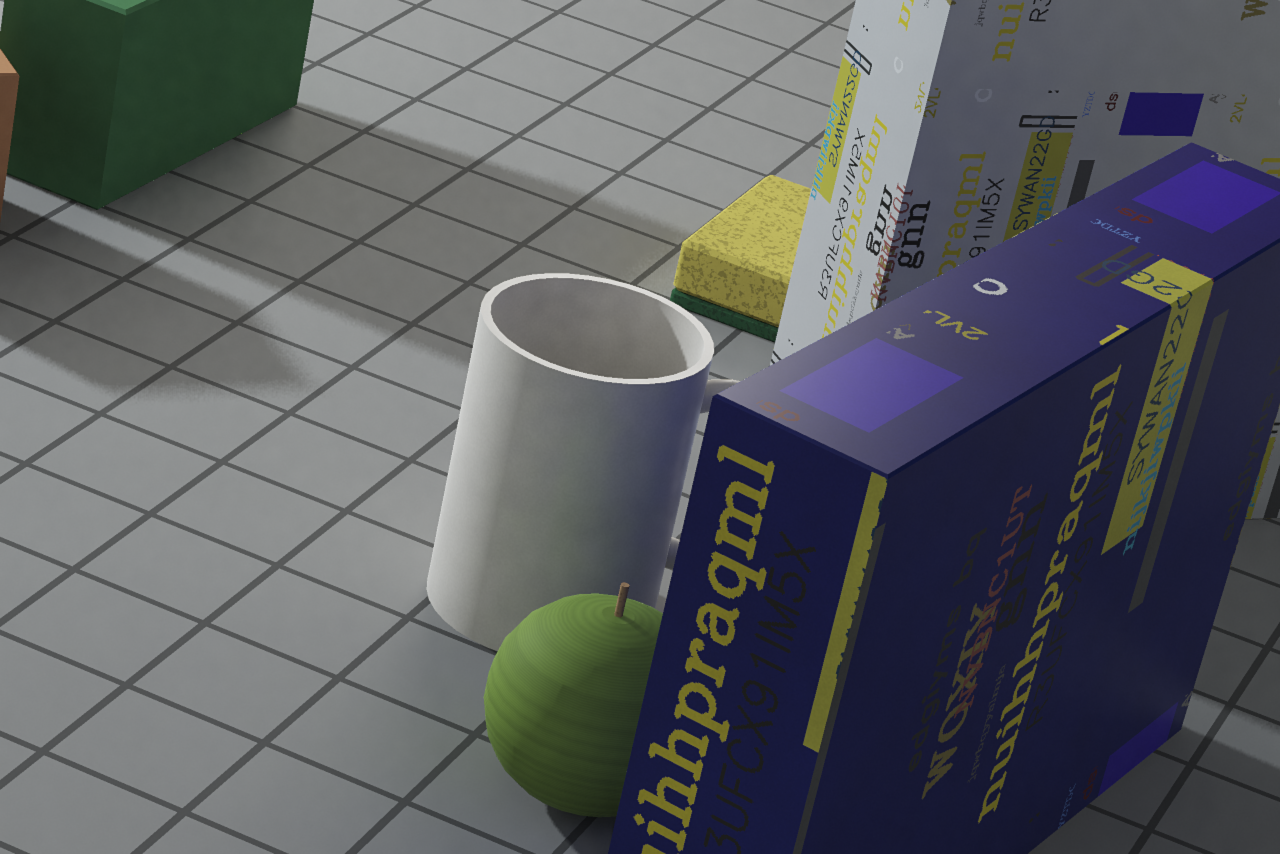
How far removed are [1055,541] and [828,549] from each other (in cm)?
12.7

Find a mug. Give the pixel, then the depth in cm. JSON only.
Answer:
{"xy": [567, 450], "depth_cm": 115.6}

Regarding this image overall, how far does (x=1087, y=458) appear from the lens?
104.4 centimetres

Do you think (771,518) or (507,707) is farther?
(507,707)

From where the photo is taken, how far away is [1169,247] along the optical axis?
1.088 metres

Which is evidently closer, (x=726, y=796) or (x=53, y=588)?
(x=726, y=796)

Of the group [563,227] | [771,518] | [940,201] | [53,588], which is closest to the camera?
[771,518]

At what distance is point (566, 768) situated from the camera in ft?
3.562

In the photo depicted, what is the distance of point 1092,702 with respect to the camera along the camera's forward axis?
1.137 metres

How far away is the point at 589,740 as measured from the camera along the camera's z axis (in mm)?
1082

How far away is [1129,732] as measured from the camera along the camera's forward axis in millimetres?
1182

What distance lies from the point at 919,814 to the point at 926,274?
26.6cm

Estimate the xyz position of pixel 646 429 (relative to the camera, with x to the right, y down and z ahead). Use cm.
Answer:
(0.2, 0.1, 115.8)

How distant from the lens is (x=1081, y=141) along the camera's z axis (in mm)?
1259

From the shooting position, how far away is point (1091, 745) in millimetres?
1154

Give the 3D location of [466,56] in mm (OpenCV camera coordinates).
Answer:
(-73, -157, 1619)

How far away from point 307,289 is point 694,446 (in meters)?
0.159

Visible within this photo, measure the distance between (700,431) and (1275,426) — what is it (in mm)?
204
